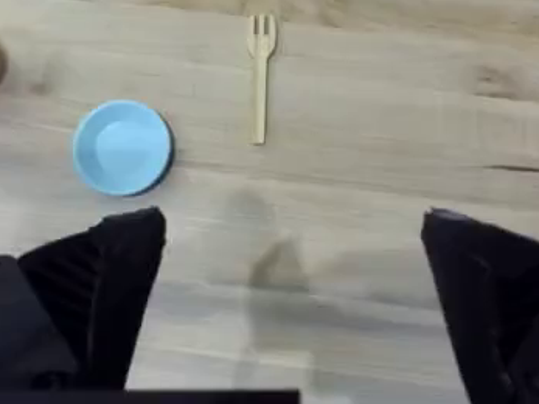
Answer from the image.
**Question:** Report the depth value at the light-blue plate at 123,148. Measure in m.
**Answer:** 0.463 m

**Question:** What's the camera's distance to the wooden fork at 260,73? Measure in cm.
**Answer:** 47.2 cm

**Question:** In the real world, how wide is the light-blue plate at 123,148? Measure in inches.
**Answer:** 3.2 in

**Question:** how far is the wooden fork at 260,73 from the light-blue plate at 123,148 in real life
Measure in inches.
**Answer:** 5.0 in

